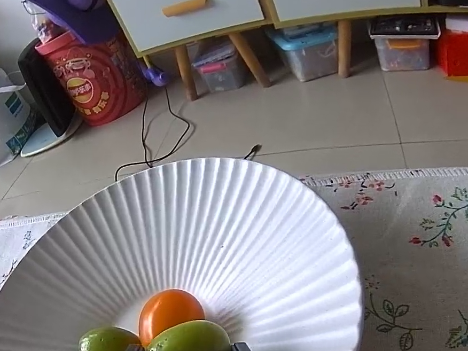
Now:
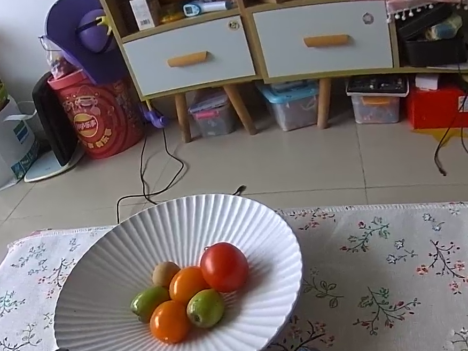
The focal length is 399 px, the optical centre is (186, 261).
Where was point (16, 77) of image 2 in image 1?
[6, 48]
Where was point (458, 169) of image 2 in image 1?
out of view
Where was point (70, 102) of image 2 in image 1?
[60, 67]
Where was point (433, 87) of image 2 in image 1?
[466, 29]
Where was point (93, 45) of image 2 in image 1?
[79, 2]
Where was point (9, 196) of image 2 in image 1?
[6, 174]
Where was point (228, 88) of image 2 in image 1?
[235, 37]
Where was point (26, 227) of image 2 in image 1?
[20, 206]
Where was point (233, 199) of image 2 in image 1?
[233, 165]
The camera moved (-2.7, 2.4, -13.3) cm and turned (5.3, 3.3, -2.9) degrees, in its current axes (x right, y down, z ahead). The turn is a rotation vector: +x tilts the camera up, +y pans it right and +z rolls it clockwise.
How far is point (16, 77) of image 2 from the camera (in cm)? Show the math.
Same point in image 1: (6, 48)
Lens distortion: too large to triangulate
Depth by eye ≈ 147.5 cm
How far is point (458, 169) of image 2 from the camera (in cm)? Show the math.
Same point in image 1: out of view, so can't triangulate
Depth by eye ≈ 80.5 cm
